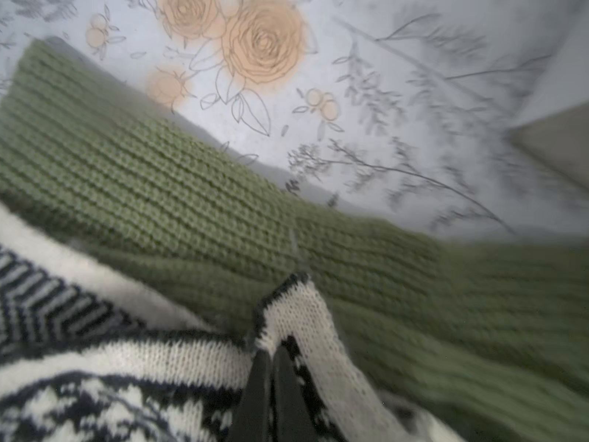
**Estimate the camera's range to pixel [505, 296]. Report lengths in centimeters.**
Approximately 13.2cm.

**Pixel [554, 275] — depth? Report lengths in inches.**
Close to 5.2in.

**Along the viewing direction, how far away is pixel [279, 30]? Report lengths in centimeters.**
12.6cm.

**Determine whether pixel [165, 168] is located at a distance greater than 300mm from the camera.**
No

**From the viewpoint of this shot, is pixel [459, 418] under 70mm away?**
No

